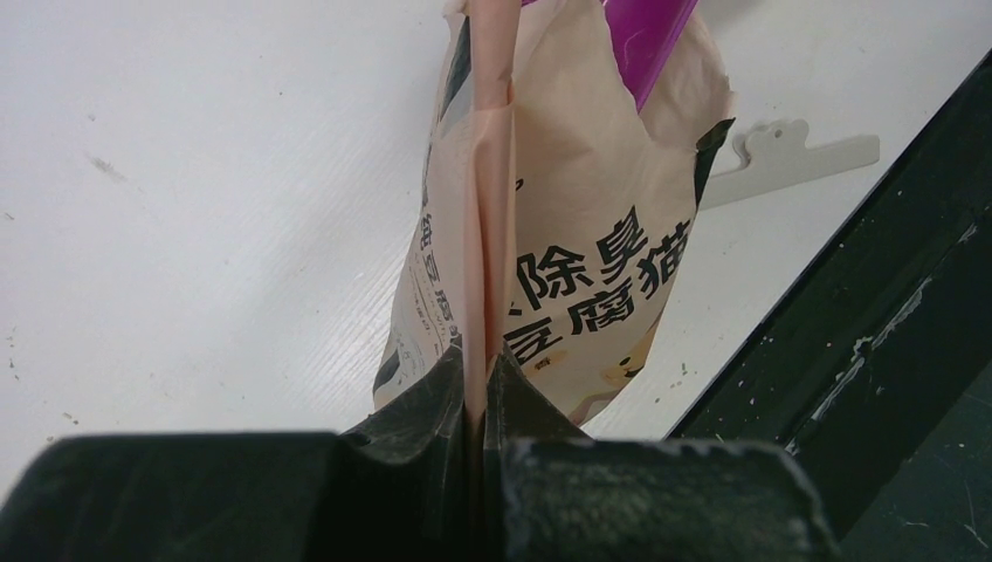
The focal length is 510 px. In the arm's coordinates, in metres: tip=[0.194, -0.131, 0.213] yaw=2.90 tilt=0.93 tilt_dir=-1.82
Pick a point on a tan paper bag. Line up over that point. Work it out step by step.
Tan paper bag: at (566, 176)
Where the gripper would land: (498, 323)
Error right in the picture ≈ 0.022 m
Error up in the picture ≈ 0.046 m
Picture right, in the arm's axes = (cos(yaw), sin(yaw)) = (cos(2.90), sin(2.90)) = (-0.971, 0.239)
Picture up, in the arm's axes = (-sin(yaw), cos(yaw)) = (-0.239, -0.971)
Move = error right × picture right + error up × picture up = 0.022 × (-0.971, 0.239) + 0.046 × (-0.239, -0.971) = (-0.032, -0.039) m
Goal = tip + move = (0.194, -0.131) + (-0.032, -0.039) = (0.162, -0.170) m
Distance to move = √((-0.032)² + (-0.039)²) = 0.050 m
Lined up already (within 0.02 m)? 0.050 ≥ 0.02, so no
